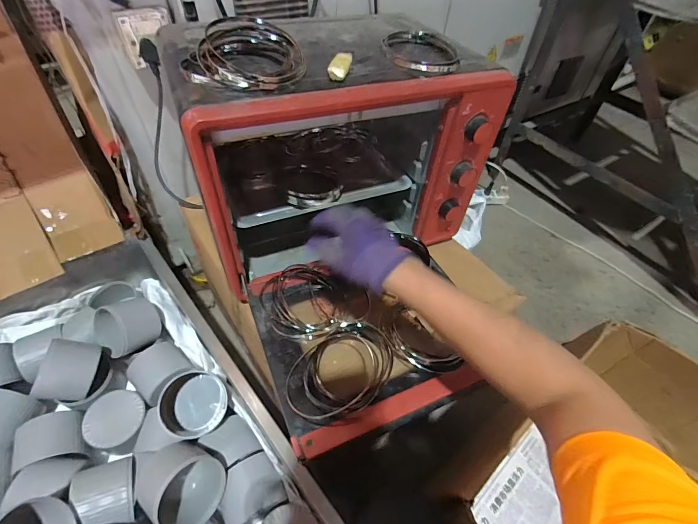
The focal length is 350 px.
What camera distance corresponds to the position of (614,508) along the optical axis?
194 mm

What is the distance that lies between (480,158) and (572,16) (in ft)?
3.483

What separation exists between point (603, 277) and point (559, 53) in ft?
2.765

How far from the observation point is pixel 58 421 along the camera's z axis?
2.111 ft

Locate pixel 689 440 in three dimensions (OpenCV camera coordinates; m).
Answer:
(0.621, 0.325, 0.638)

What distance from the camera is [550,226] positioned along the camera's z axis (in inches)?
49.49

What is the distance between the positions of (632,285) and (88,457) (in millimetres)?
1449

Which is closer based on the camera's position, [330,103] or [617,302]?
[330,103]

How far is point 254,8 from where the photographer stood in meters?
0.646

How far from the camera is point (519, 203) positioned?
4.405 ft

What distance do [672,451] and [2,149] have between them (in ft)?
5.005

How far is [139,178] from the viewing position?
0.805 metres

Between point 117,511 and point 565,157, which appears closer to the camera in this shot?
point 117,511

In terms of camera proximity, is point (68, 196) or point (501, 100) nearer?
point (501, 100)

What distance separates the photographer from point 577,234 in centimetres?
119.3

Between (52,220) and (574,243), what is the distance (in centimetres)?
146.4

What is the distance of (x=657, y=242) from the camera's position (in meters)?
1.202

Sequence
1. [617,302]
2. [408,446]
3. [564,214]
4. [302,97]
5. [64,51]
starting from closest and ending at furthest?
[302,97] → [64,51] → [408,446] → [617,302] → [564,214]

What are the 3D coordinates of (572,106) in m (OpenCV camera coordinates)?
(1.026, -0.712, 1.611)

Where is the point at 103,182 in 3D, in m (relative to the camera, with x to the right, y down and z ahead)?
(-0.615, -0.200, 0.878)

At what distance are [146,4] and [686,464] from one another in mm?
1290

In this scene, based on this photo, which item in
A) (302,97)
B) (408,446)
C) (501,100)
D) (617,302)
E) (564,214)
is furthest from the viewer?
(564,214)

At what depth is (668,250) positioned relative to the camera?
116.2 cm
